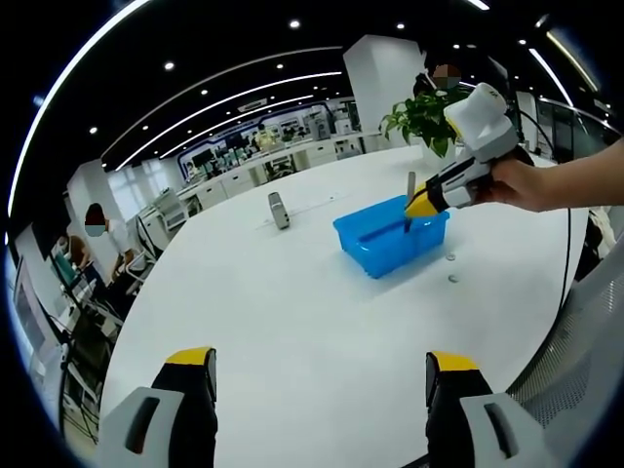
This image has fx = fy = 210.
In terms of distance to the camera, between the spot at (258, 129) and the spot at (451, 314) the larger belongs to the spot at (258, 129).
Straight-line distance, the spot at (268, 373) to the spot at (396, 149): 125.1 centimeters.
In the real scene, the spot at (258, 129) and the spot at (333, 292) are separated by 572.1 centimeters, point to point.
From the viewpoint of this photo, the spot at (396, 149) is 106.8 centimeters away.
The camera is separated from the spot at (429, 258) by 29.2 centimeters.
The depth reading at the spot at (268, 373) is 20.2 centimeters.
